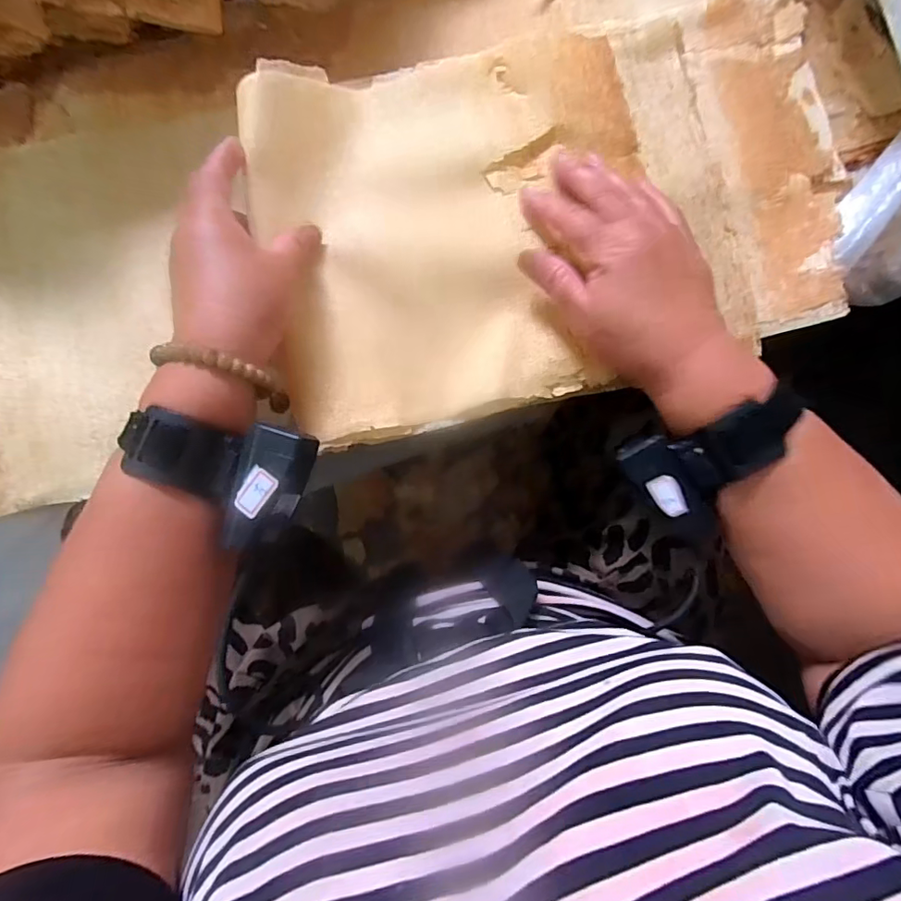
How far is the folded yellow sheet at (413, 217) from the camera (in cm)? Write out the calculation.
Opposite edges: (437, 60), (437, 430)
True size ≈ 25.8 cm
Size in pixels = 430 - 60 = 370 px
Focal length ≈ 520 px
Distance = focal length * true size / size in pixels = 520 * 25.8 / 370 = 36.3 cm
